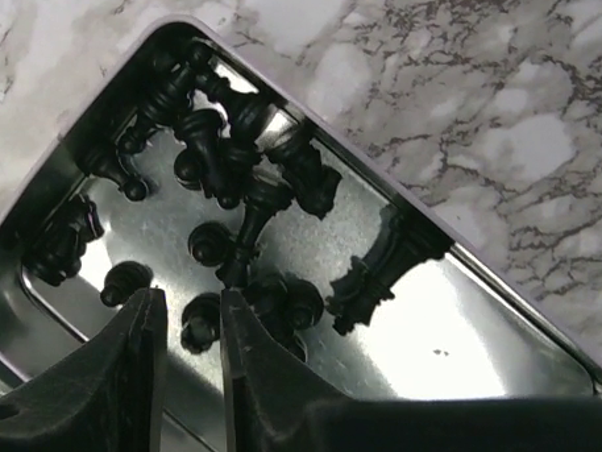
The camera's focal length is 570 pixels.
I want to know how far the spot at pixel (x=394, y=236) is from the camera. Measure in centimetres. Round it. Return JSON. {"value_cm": 20}
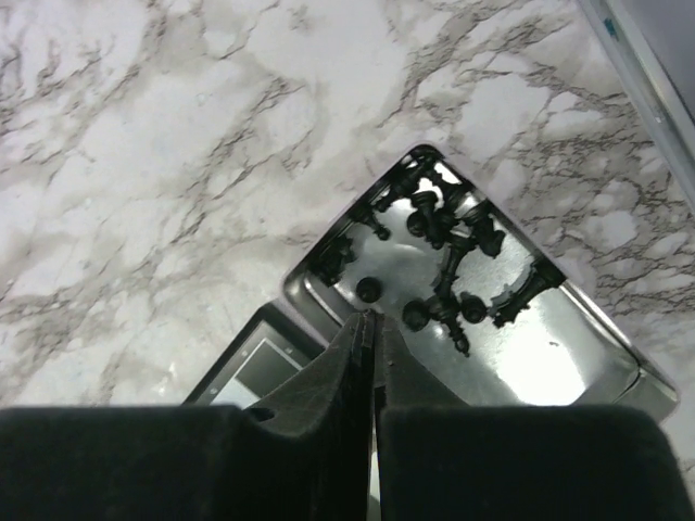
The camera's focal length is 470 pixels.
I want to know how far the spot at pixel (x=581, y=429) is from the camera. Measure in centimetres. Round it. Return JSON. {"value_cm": 3}
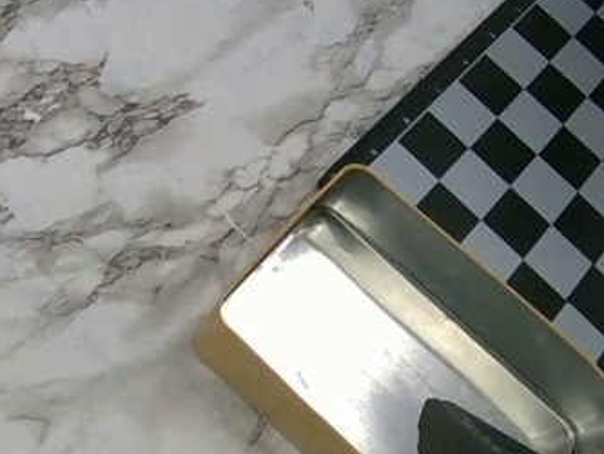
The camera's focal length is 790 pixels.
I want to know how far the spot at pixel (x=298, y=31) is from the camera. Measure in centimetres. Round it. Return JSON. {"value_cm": 48}
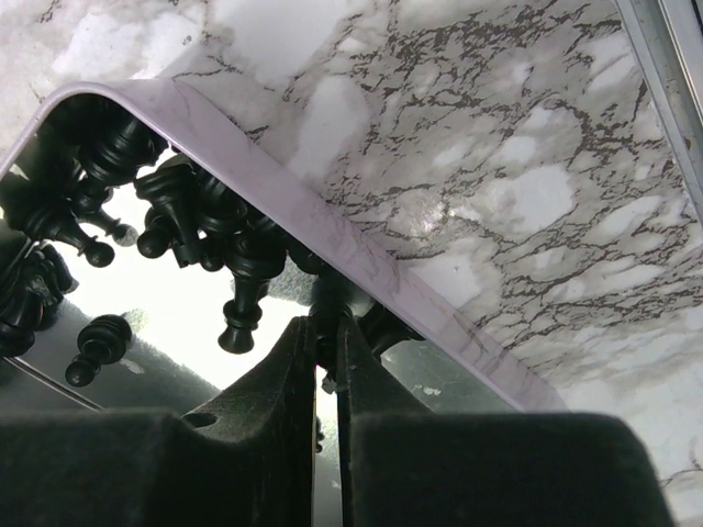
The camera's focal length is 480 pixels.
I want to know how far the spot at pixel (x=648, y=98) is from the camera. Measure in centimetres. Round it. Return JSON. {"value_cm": 15}
